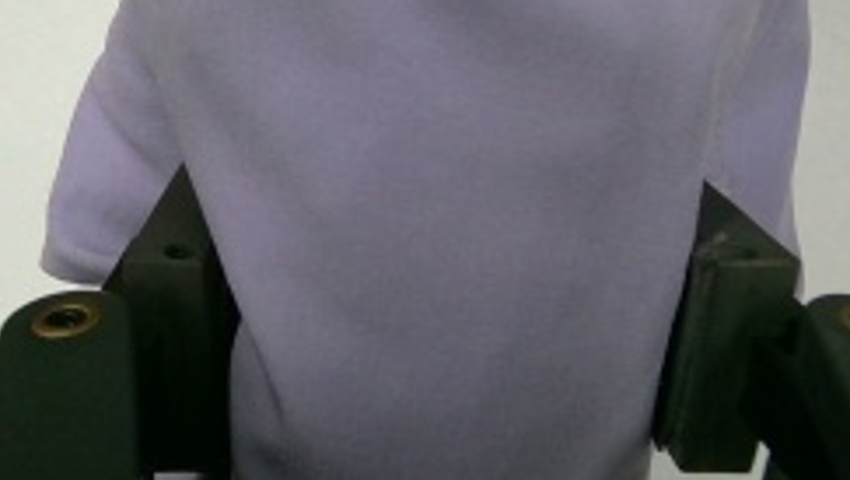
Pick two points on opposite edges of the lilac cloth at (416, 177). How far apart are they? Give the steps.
Physical size: about 11.6 cm
Edges: (63, 158), (789, 197)
Size in pixels = sqrt((789 - 63)^2 + (197 - 158)^2) = 727 px
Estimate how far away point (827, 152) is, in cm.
23.7
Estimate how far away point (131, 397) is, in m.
0.060
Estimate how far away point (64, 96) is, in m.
0.291
